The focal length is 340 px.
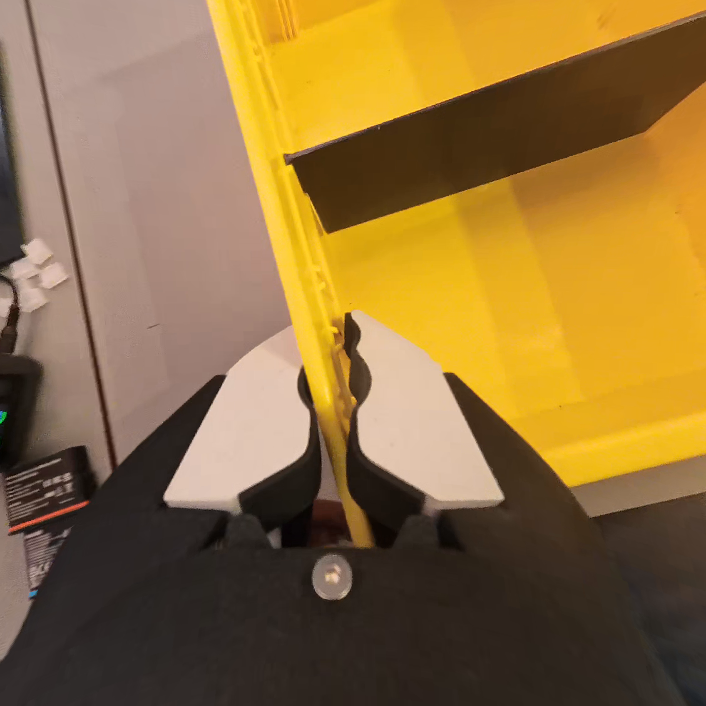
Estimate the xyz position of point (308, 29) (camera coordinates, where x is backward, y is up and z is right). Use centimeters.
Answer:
(-20.4, 20.4, -2.9)

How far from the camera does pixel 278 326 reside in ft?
0.65

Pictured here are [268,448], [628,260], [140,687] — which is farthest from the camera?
[628,260]

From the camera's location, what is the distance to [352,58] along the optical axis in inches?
7.99

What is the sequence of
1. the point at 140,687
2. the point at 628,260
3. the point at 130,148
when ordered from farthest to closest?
the point at 130,148, the point at 628,260, the point at 140,687

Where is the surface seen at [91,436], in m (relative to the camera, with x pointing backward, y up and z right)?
(-0.213, -0.055, -0.173)

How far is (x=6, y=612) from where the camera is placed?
0.21m

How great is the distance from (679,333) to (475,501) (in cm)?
19.1

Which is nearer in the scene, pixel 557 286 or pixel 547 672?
pixel 547 672

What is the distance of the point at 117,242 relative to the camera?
20.9cm

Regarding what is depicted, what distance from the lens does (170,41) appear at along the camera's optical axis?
0.21 metres

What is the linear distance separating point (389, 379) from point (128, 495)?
6.4 centimetres

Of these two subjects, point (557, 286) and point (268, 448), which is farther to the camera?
point (557, 286)

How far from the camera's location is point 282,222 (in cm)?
10.0

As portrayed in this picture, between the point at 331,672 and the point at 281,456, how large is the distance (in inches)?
1.41

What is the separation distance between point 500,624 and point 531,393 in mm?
160

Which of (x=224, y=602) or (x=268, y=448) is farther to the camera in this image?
(x=268, y=448)

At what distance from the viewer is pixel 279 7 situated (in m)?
0.19

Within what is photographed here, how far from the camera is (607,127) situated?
170 millimetres

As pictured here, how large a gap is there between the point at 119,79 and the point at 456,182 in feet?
0.79

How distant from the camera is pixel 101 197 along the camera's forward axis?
212mm

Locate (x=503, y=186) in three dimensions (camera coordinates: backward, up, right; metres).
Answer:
(-0.191, 0.094, 0.084)

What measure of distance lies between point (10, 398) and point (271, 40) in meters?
0.28
